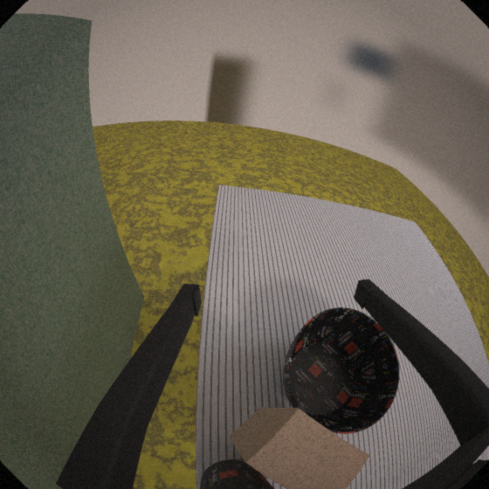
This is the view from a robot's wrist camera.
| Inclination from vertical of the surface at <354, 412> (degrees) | 20 |
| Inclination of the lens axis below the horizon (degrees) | 45 |
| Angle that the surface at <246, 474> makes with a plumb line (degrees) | 0 |
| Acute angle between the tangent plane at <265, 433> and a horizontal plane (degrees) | 90 |
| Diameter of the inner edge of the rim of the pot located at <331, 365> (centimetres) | 14.2 |
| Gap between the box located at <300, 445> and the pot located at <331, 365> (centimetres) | 0.8 |
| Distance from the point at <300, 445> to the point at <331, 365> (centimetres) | 17.0 |
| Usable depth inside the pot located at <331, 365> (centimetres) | 6.9 |
